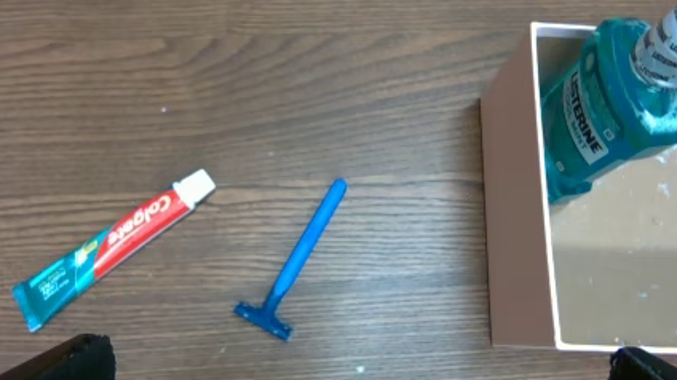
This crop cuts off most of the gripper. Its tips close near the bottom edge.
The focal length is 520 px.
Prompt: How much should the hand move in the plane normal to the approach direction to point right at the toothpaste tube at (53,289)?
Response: Left 0.198 metres, then down 0.138 metres

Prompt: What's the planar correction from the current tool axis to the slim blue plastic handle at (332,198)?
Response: Left 0.017 metres, then down 0.098 metres

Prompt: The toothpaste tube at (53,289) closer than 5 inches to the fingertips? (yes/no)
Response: No

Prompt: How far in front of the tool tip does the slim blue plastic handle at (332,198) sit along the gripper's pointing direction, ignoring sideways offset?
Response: 0.250 metres

